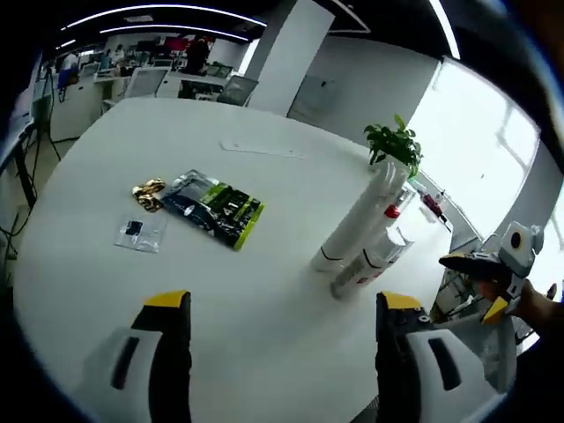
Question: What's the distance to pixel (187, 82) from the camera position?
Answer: Its depth is about 1606 millimeters.

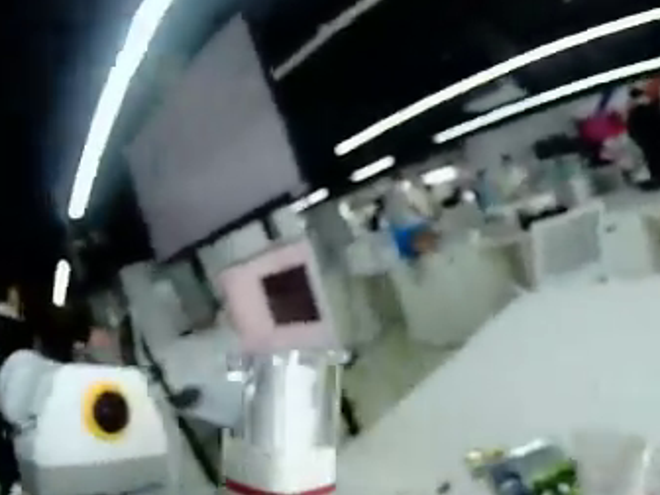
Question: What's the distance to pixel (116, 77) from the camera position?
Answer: Its depth is about 2164 millimeters.

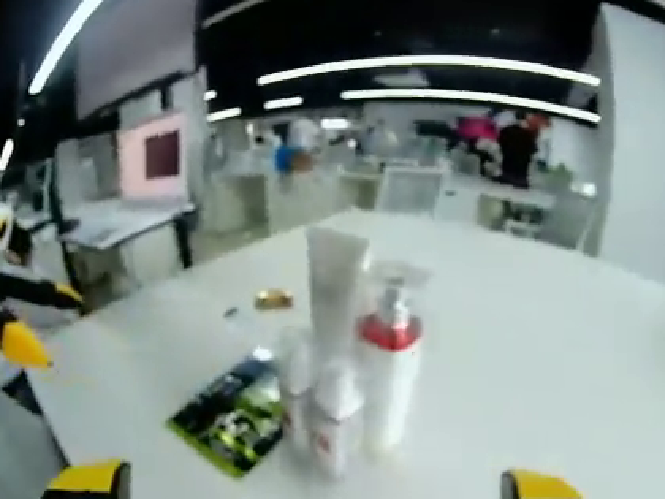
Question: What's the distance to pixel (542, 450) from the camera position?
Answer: Its depth is about 237 millimeters.

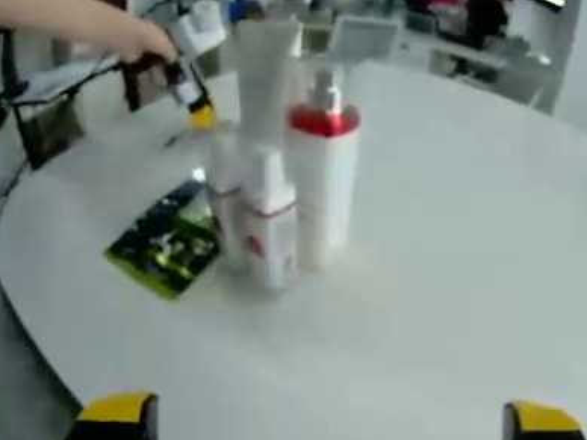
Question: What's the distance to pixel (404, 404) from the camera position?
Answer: Its depth is about 169 millimeters.

